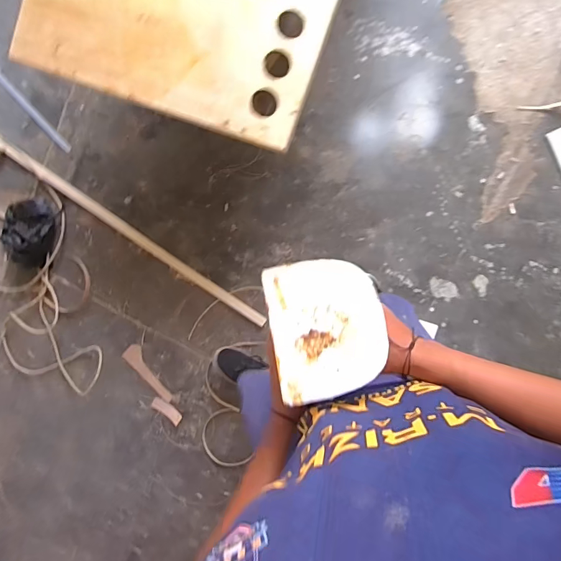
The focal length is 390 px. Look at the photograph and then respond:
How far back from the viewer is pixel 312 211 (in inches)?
52.58

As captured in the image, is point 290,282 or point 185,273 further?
point 185,273

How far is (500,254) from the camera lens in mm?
1297

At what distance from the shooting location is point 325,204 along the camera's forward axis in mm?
1325

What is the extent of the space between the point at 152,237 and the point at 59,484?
1123mm

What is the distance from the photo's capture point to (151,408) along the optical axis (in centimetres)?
151.6

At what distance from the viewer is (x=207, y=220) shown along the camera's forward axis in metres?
1.383

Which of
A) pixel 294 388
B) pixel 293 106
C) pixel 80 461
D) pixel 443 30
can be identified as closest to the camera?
pixel 294 388

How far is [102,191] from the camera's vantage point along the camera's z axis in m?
1.434

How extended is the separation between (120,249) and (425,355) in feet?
4.146

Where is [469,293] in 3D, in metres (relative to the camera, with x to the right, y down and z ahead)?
(0.624, 0.041, 1.316)

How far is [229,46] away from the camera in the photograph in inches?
34.00

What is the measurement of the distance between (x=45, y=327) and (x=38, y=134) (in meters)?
0.754

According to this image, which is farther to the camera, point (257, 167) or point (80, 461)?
point (80, 461)

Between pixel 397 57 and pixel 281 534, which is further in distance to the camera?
pixel 397 57

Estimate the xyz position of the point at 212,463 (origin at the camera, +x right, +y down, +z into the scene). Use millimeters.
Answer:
(-259, 693, 1496)

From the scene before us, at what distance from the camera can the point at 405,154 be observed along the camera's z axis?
50.72 inches

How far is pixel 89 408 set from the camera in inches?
60.05

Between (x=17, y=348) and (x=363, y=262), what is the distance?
1.396m

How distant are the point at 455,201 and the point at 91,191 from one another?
1.283 m

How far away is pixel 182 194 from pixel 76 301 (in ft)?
1.897

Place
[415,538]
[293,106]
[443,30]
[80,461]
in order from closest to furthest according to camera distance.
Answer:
[415,538]
[293,106]
[443,30]
[80,461]

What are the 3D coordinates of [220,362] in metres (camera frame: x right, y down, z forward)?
(-0.210, 0.283, 1.366)
